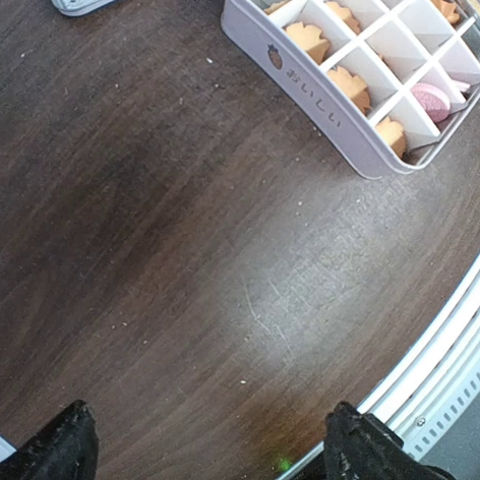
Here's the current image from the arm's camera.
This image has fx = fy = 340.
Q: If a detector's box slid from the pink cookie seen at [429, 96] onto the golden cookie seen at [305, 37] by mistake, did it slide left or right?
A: left
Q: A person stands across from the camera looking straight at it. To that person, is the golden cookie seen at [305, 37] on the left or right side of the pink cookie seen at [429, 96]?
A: right
